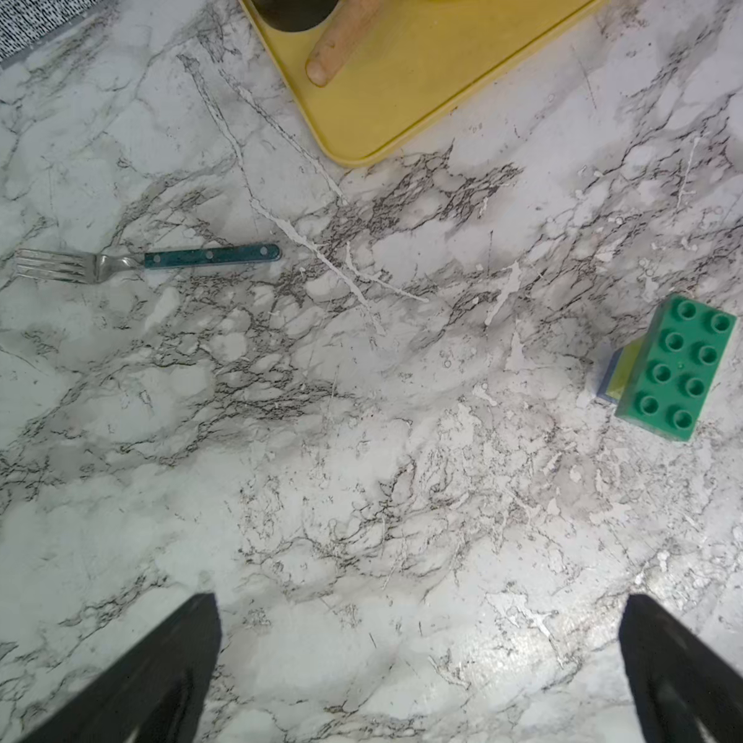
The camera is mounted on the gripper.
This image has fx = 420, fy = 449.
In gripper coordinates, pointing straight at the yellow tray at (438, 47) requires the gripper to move up.
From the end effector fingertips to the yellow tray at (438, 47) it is 14.3 inches.
